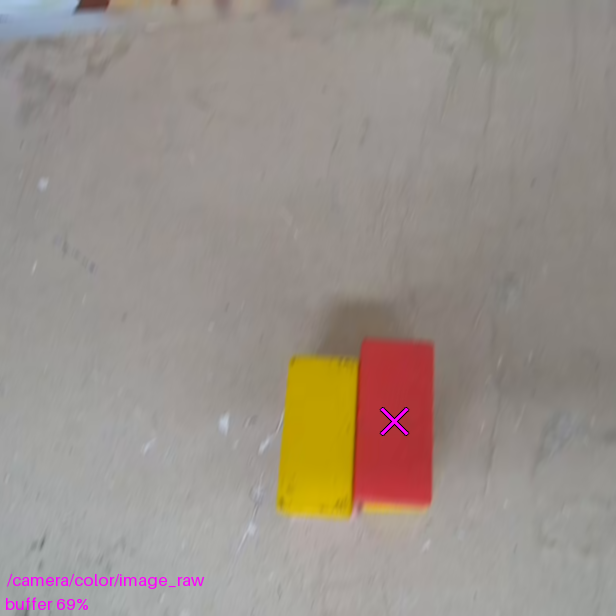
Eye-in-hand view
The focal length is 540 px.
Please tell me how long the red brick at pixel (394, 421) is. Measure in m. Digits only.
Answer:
0.060
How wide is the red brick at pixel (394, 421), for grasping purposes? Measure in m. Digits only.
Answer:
0.030
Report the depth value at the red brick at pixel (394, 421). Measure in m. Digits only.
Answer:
0.208
